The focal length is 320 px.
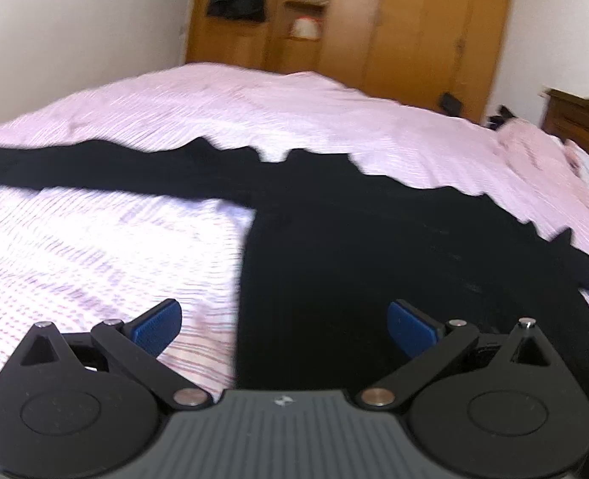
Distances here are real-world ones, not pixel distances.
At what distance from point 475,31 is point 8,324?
361.4 centimetres

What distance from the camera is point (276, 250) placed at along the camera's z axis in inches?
9.87

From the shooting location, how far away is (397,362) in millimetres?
183

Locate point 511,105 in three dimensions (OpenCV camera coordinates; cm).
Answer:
(203.7, -123.1, 230.0)

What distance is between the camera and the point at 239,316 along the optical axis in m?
0.20

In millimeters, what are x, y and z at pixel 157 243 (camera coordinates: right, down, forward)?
(-110, 3, 241)

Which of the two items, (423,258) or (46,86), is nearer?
(423,258)

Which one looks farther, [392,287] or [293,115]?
[293,115]

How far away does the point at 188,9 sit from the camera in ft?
10.14

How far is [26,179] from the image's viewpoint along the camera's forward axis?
265 mm

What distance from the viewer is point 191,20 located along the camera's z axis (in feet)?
10.58

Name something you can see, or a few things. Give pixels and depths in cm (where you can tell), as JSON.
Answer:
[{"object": "black button-front cardigan", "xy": [371, 242], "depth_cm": 28.9}, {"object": "pink checked bedsheet", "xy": [86, 251], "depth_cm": 21.0}, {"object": "wooden headboard", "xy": [587, 119]}, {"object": "wooden wardrobe", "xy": [392, 26], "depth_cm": 236.6}]

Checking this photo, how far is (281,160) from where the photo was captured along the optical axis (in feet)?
1.38

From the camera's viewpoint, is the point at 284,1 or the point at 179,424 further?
the point at 284,1

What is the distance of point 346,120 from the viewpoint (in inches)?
28.36

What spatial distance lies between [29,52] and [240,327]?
2.43m

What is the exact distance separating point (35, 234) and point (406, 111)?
50.08 inches

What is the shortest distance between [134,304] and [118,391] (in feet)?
0.47
